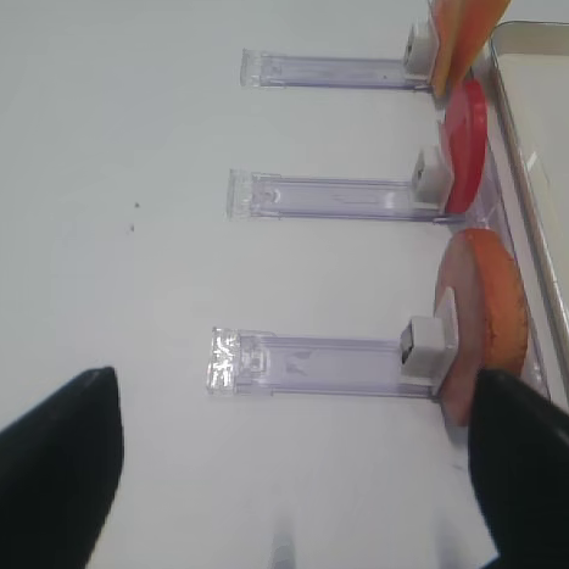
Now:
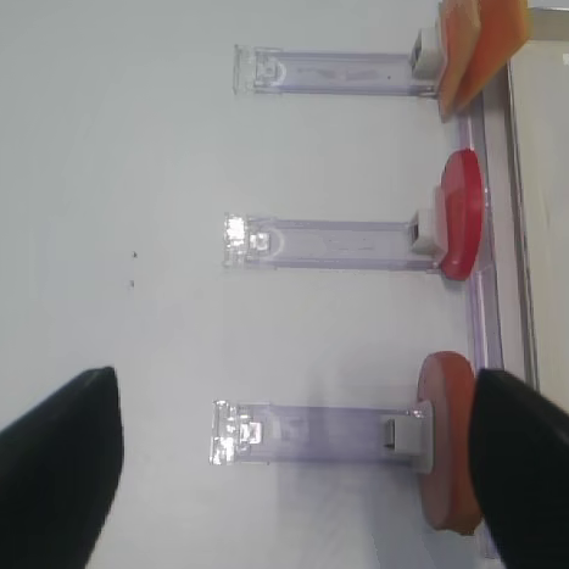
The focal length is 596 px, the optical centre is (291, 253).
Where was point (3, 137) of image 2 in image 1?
[18, 111]
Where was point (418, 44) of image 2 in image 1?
[411, 37]
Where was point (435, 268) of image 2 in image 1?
[441, 216]
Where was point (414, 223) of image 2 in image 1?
[418, 169]
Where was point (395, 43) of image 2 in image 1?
[388, 53]
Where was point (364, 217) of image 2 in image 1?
[368, 177]
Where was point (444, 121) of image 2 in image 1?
[437, 108]
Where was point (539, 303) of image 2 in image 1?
[550, 248]
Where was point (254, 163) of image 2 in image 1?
[259, 135]
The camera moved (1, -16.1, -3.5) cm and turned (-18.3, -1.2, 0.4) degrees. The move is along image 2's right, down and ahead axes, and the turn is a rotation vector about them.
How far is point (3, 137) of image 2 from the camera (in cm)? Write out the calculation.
In image 1: (18, 111)
Lens distortion: small
With the camera's turn undone = (18, 111) rotated by (18.3, 1.2, -0.4) degrees = (-6, -110)
Disparity in y = -110 - 137 = -247 px
Pixels from centre = -110 - 253 = -363 px
Depth = (focal length * move down - pixels from centre * move ahead) / disparity = (596 * (-16.1) - (-363) * (-3.5)) / (-247) = (-9595.6 - 1270.5) / (-247) = -10866.1 / (-247) = 44.0 cm
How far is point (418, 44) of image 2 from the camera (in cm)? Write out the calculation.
In image 1: (411, 37)
Lens distortion: small
With the camera's turn undone = (411, 37) rotated by (18.3, 1.2, -0.4) degrees = (447, -219)
Disparity in y = -219 - 44 = -263 px
Pixels from centre = -219 - 253 = -472 px
Depth = (focal length * move down - pixels from centre * move ahead) / disparity = (596 * (-16.1) - (-472) * (-3.5)) / (-263) = (-9595.6 - 1652) / (-263) = -11247.6 / (-263) = 42.8 cm
